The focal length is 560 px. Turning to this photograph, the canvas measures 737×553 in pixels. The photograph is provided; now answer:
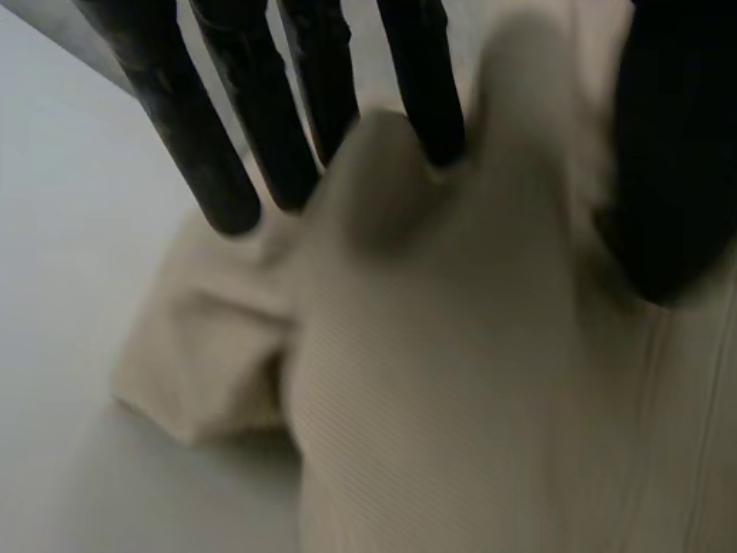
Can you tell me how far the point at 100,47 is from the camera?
0.491 metres

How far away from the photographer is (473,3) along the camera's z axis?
0.509 meters

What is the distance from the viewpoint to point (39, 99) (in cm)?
40.5

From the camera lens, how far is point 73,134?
0.410 m

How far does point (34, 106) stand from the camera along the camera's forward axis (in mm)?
399

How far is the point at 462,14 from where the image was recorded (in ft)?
1.679

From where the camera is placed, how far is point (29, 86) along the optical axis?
408 mm

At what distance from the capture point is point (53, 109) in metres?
0.409

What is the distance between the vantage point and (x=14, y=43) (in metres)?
0.438
